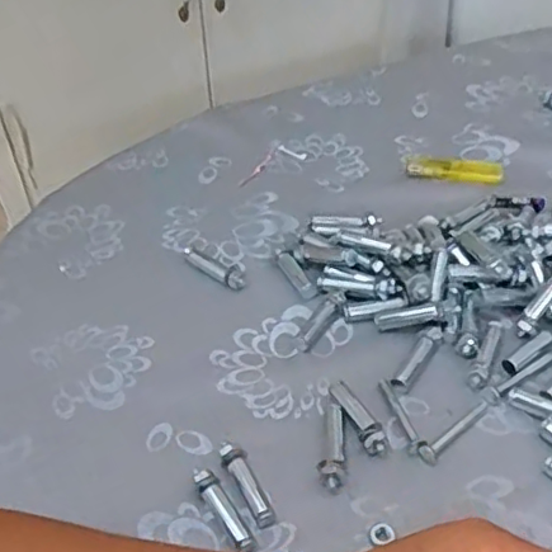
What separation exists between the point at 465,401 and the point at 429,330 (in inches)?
2.14

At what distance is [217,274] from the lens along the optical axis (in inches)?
20.76

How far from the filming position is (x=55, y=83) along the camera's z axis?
1.376 meters

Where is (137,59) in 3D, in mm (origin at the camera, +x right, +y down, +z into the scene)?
(-253, -394, 1353)

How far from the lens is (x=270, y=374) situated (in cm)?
46.4

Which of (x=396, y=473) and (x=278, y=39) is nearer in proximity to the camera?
(x=396, y=473)

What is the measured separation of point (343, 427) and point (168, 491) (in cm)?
10.9

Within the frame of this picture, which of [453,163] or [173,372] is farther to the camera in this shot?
[453,163]

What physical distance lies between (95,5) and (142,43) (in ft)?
0.358

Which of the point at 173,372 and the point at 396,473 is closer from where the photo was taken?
the point at 396,473

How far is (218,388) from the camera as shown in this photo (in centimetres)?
45.6

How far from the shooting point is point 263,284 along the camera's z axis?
20.50 inches

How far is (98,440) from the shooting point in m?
0.433

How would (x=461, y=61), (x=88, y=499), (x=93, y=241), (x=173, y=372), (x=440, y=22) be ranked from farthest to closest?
(x=440, y=22) → (x=461, y=61) → (x=93, y=241) → (x=173, y=372) → (x=88, y=499)

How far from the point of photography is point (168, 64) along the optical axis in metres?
1.369

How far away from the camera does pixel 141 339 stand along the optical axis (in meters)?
0.488

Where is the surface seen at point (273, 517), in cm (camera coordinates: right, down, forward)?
(-0.1, 13.1, 38.6)

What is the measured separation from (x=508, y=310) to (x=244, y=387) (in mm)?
186

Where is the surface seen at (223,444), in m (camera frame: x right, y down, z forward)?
(-0.031, 0.100, 0.424)

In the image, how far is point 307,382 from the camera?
1.503 ft

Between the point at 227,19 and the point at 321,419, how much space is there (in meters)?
1.020

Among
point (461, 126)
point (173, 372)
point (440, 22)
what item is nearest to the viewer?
point (173, 372)

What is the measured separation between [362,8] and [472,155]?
79.5cm
